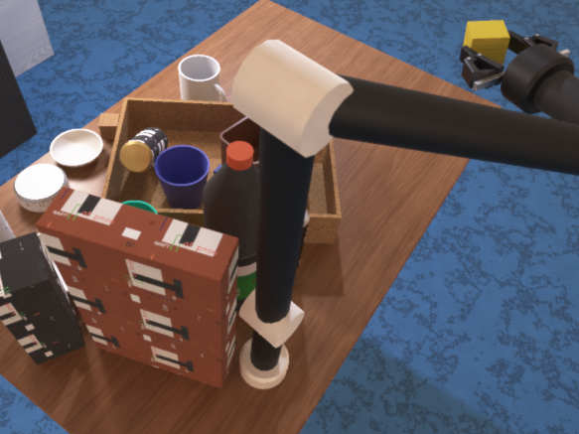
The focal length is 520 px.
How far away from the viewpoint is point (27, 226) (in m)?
0.845

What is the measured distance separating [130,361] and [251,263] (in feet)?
0.756

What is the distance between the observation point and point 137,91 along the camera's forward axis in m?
1.063

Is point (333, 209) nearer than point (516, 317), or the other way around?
point (333, 209)

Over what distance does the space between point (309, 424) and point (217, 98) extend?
106.3 centimetres

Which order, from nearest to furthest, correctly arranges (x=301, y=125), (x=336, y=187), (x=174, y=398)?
(x=301, y=125) < (x=174, y=398) < (x=336, y=187)

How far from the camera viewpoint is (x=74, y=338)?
2.320ft

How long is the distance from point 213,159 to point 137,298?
455 millimetres

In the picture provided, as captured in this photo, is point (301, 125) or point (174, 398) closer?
point (301, 125)

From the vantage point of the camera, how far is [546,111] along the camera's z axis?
1.837 ft

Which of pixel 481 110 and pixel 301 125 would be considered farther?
pixel 481 110

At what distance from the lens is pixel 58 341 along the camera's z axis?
2.271ft

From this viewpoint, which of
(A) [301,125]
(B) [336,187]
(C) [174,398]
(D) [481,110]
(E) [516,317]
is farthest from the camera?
(E) [516,317]

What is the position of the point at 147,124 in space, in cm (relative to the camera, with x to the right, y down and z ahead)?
(-27.4, -17.8, 99.0)

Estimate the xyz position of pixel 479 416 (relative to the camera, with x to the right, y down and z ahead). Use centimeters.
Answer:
(60.3, 63.5, 165.9)

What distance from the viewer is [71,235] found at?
0.490m

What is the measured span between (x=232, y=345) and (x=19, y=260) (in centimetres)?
28.8

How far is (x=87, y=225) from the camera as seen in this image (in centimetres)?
49.7

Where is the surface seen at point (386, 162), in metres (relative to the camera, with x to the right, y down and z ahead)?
(0.190, -0.107, 1.014)

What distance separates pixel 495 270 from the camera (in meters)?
1.999

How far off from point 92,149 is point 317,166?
0.421 meters

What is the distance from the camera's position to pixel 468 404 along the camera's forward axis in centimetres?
167.8

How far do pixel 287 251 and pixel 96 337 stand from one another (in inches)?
15.18
